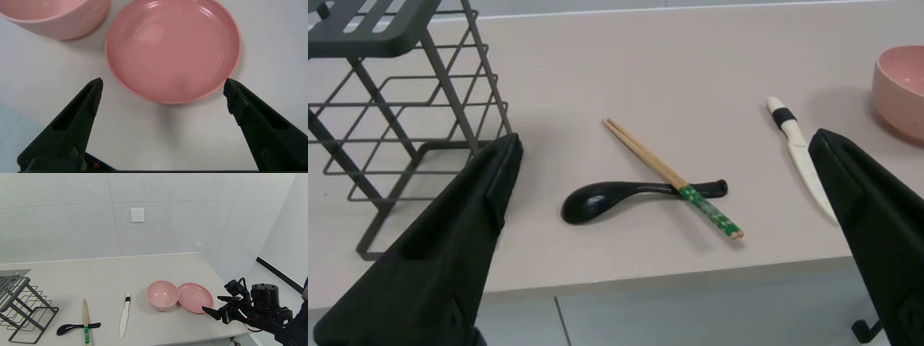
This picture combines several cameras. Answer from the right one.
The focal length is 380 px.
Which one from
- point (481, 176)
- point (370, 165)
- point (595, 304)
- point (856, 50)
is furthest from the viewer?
point (856, 50)

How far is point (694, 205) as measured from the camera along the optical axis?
374mm

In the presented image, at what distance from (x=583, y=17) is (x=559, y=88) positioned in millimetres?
266

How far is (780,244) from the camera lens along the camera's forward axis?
336 millimetres

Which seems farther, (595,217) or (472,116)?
(472,116)

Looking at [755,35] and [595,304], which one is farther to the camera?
[755,35]

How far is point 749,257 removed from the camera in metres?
0.329

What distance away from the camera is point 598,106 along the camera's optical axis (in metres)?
0.509

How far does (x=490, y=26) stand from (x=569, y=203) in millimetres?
502

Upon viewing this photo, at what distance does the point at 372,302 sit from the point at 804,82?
583 millimetres

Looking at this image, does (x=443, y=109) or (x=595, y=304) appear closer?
(x=595, y=304)

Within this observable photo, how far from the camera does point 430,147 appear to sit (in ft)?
1.490

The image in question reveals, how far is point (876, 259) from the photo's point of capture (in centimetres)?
9.0

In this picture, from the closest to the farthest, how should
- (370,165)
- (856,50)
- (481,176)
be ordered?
(481,176)
(370,165)
(856,50)

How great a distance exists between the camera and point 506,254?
13.60 inches

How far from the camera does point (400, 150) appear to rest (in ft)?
1.495

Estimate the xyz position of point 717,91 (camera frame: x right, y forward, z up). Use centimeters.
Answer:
(14.0, 52.8, 11.4)

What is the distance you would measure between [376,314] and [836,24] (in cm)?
82.6

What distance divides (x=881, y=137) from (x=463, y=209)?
0.495m

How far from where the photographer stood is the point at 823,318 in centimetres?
43.2

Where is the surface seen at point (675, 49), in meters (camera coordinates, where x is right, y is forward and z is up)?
(0.098, 0.625, 0.202)

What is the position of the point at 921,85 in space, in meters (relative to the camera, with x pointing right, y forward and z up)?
(0.390, 0.464, 0.113)

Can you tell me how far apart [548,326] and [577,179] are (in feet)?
0.492
